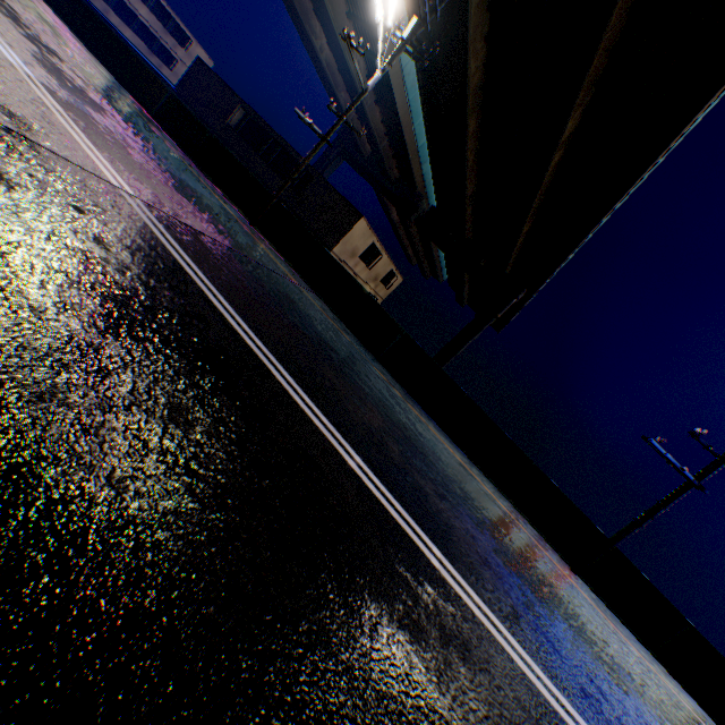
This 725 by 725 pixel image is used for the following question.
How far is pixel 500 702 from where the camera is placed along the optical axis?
304 cm

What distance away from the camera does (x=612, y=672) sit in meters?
6.04

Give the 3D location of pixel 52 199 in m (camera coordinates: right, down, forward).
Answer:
(-3.13, -1.64, 3.66)

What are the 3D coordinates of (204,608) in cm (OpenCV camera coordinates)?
(-78, 121, 178)

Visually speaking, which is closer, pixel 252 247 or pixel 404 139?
pixel 252 247

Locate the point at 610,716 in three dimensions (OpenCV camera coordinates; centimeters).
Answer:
(313, 447, 458)

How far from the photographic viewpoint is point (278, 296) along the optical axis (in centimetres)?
810

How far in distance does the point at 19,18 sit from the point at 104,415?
1393 cm

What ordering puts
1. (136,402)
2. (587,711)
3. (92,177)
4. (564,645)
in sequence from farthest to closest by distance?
(564,645) → (92,177) → (587,711) → (136,402)

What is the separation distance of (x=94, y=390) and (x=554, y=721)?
16.3 ft

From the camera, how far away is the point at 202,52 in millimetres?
47625

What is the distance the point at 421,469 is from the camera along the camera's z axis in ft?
21.2

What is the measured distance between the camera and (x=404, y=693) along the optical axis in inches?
92.0

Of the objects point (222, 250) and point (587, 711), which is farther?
point (222, 250)

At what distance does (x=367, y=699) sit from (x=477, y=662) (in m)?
1.68

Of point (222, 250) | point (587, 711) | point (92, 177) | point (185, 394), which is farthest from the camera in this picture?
point (222, 250)

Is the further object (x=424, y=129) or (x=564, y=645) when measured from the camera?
(x=424, y=129)

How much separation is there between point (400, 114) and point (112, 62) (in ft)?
81.5

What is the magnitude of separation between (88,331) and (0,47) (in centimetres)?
766

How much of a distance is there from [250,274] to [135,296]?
437 centimetres

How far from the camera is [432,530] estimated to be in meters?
4.71

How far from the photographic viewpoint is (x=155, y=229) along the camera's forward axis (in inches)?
209

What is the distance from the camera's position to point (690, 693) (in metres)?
9.63
